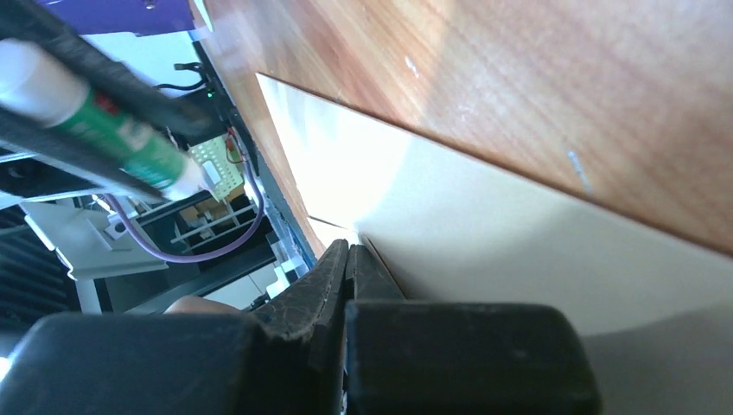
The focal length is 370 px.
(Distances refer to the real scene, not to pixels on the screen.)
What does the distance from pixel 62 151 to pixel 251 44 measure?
4.15 inches

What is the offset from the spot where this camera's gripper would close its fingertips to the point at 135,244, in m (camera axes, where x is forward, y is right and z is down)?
(0.809, -0.586, 0.083)

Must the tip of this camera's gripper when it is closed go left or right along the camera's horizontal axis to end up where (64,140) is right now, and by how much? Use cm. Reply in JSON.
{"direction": "left", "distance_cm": 7.9}

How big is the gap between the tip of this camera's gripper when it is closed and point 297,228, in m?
0.242

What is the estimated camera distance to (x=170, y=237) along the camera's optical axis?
13.148ft

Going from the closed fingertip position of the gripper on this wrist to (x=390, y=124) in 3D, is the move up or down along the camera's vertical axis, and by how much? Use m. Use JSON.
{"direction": "up", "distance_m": 0.035}

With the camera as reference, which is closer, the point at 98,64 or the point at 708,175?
the point at 708,175

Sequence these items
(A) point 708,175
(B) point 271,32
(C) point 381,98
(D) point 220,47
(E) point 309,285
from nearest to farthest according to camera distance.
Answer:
(A) point 708,175, (C) point 381,98, (E) point 309,285, (B) point 271,32, (D) point 220,47

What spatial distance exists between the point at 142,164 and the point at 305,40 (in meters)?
0.075

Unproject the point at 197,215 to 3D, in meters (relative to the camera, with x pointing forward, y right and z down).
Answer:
(4.535, -2.027, 0.127)

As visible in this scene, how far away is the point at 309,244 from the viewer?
0.358 meters

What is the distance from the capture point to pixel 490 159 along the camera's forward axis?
0.055 meters

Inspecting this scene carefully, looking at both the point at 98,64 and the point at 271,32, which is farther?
the point at 271,32

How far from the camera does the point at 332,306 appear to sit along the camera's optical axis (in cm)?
8.4

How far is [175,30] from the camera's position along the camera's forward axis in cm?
41.2

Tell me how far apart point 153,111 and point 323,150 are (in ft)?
0.190

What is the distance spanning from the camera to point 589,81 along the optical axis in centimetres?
3.6

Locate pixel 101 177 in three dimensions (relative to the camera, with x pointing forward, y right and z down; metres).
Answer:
(0.106, -0.075, -0.008)

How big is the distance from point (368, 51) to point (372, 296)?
0.055m

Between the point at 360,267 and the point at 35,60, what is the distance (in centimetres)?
10.5

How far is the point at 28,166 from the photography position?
13.8 cm

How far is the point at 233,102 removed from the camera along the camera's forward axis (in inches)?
16.93

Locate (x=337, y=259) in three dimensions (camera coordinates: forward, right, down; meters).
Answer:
(0.122, -0.008, 0.018)

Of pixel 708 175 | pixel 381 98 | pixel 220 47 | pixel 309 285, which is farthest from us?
pixel 220 47

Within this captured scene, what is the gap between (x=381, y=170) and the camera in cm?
9.6

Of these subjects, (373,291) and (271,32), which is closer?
(373,291)

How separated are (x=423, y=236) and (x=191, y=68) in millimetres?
503
